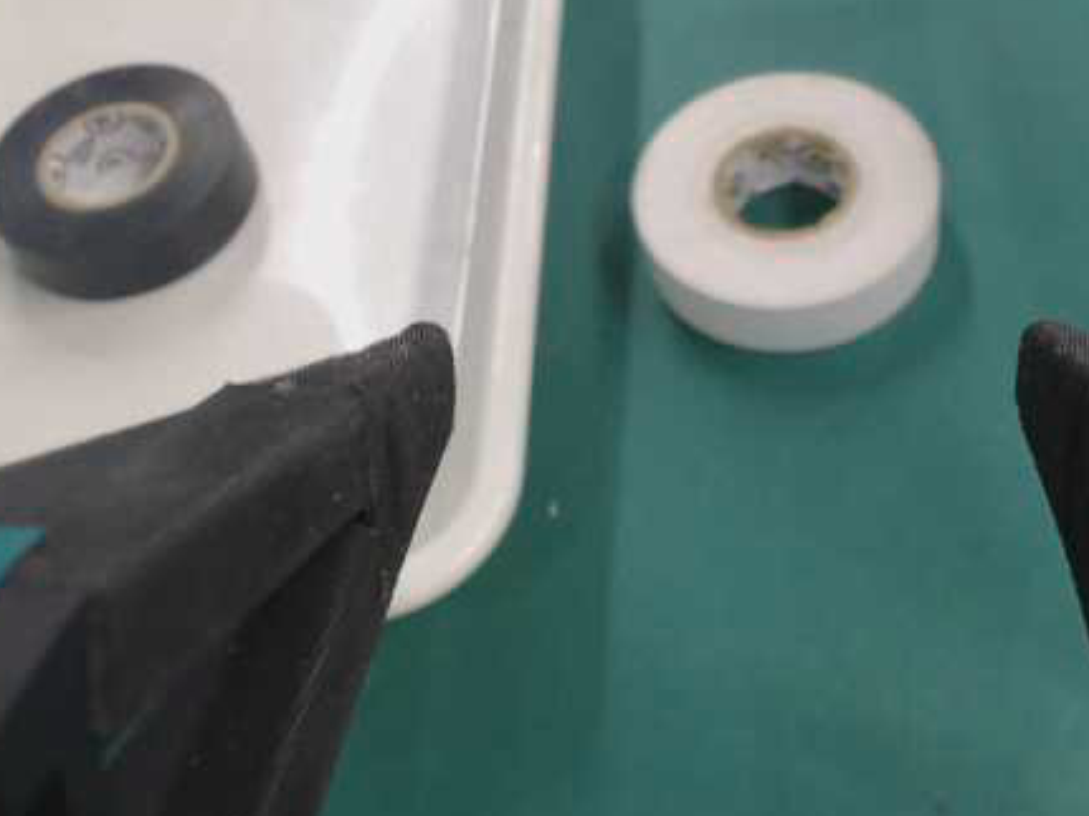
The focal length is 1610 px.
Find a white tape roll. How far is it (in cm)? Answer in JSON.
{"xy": [816, 285], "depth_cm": 37.8}
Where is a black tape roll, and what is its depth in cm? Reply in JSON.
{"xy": [117, 183], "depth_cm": 41.9}
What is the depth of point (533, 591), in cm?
35.8
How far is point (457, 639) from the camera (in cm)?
35.3
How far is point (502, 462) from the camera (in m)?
0.332
